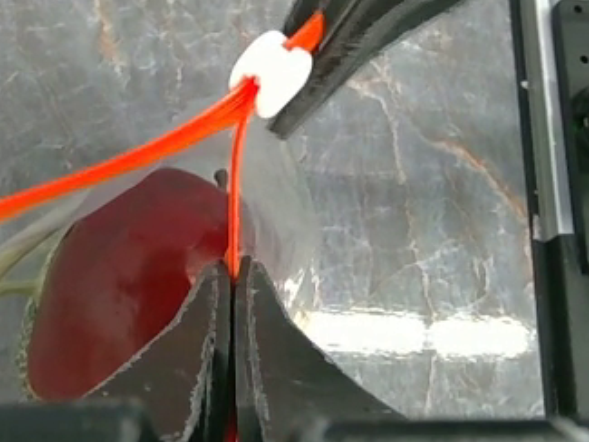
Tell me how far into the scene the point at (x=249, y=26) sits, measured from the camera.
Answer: ~45.6 cm
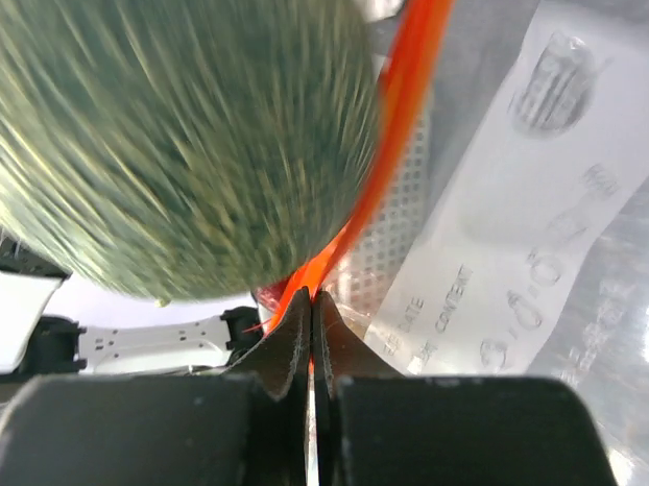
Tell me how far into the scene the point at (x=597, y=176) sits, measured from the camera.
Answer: ~23.1 cm
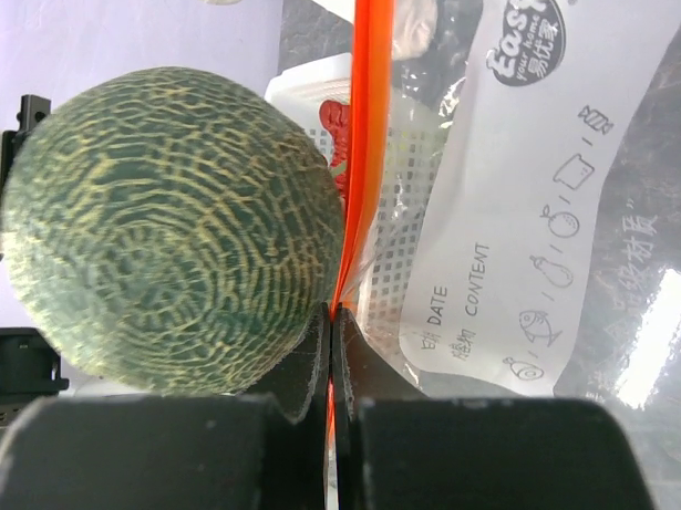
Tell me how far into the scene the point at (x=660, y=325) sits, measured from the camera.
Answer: ~24.6 cm
